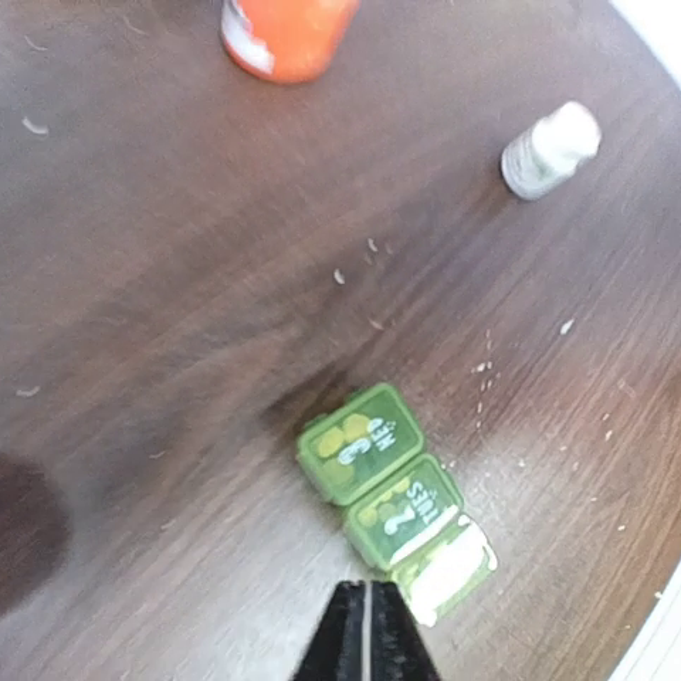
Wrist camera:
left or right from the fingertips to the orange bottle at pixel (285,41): left
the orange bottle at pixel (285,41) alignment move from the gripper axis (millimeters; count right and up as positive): (-36, 138)
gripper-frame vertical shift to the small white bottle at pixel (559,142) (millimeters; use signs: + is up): 97
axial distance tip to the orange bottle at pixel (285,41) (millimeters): 151
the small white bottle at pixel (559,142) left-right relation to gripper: right
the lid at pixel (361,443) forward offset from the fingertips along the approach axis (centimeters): 7.0
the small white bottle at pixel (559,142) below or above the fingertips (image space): above
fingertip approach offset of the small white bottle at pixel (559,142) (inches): 6.4
